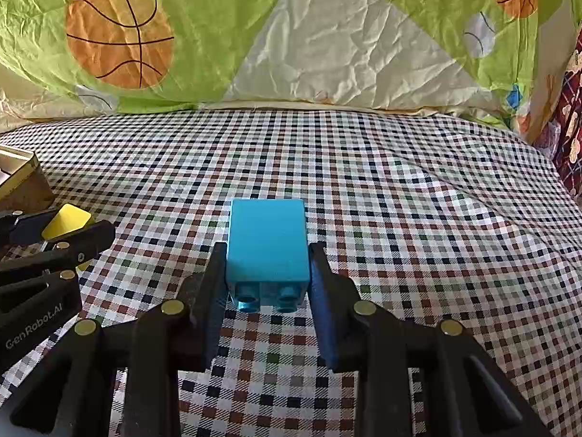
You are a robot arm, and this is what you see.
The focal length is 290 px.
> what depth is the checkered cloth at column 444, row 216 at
about 21.9 centimetres
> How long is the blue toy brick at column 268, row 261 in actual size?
about 4.4 centimetres
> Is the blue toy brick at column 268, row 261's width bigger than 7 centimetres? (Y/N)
N
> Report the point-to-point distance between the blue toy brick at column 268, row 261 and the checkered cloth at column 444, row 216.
about 19.0 centimetres
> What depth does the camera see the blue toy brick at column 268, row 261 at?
about 10.7 centimetres
